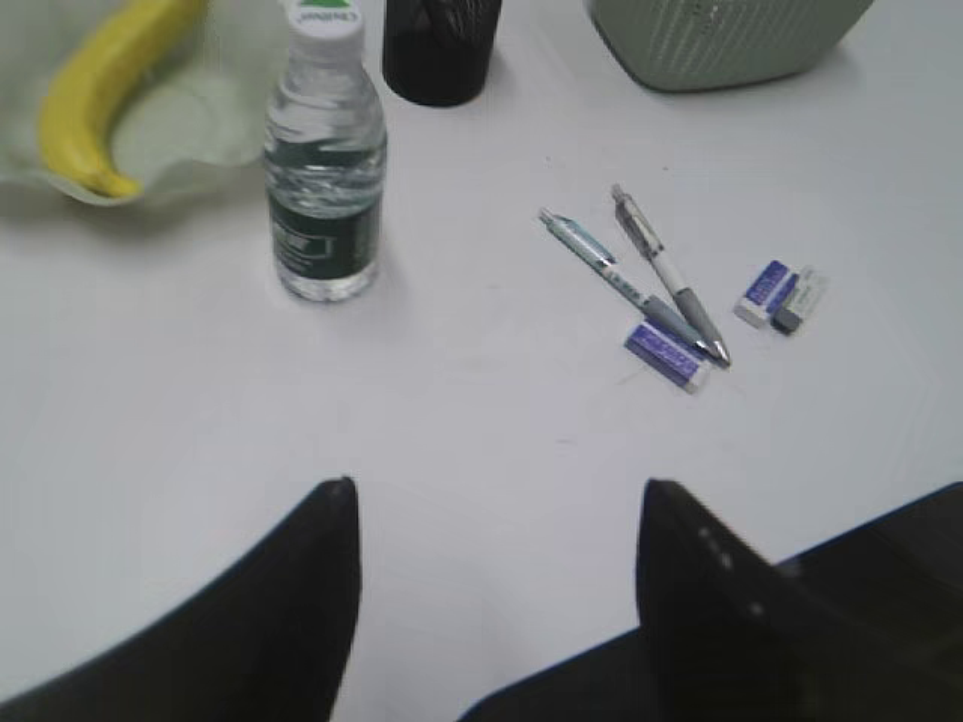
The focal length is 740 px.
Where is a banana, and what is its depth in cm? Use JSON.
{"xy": [98, 78], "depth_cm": 44.2}
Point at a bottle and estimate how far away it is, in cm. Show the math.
Location: (325, 146)
Endpoints: (265, 150), (385, 150)
Span in pixels = 385 - 265 = 120 px
Physical span ≈ 5.4 cm
Distance = focal length × physical span / span in pixels = 740 × 5.4 / 120 = 33.3 cm
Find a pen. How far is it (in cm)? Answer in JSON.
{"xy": [629, 217], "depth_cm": 48.9}
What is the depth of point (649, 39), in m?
0.541
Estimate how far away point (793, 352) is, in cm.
46.2
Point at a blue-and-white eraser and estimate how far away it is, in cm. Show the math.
Location: (656, 346)
Endpoints: (635, 330), (704, 381)
Span in pixels = √((704 - 635)² + (381 - 330)²) = 86 px
Physical span ≈ 4.9 cm
Distance = focal length × physical span / span in pixels = 740 × 4.9 / 86 = 42.2 cm
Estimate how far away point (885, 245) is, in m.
0.524
